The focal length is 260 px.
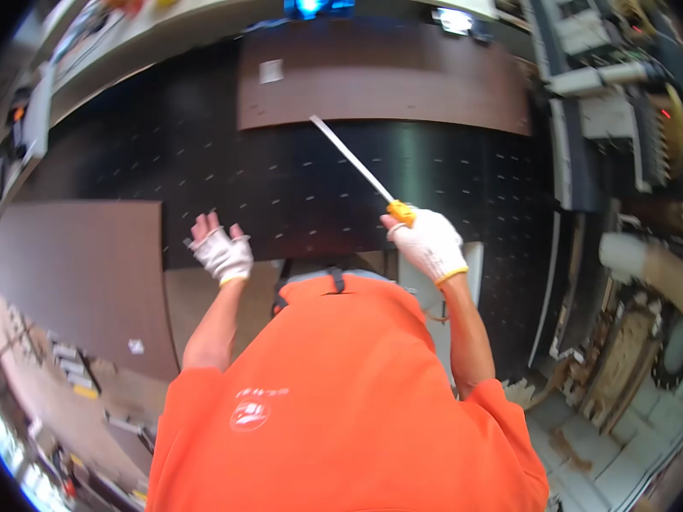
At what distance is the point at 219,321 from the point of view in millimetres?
444

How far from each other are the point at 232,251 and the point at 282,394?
402 millimetres

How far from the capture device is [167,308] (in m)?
0.598

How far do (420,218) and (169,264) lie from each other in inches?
24.87

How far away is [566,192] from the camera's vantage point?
440mm

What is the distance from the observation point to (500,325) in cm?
72.8

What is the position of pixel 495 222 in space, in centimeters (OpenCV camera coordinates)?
(43.4, -9.6, 64.8)

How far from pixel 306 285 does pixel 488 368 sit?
1.304 ft

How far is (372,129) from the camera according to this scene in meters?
0.568

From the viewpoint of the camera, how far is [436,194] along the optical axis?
24.36 inches

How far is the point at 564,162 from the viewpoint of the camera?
42.6 centimetres

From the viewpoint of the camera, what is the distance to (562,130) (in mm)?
409

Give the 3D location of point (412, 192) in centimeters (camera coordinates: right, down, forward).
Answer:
(17.2, -15.5, 61.3)

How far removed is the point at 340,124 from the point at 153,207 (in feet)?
1.670

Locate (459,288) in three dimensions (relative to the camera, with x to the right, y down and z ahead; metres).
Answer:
(0.176, 0.048, 0.362)

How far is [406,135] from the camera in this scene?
573 mm

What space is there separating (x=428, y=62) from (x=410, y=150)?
25.2cm
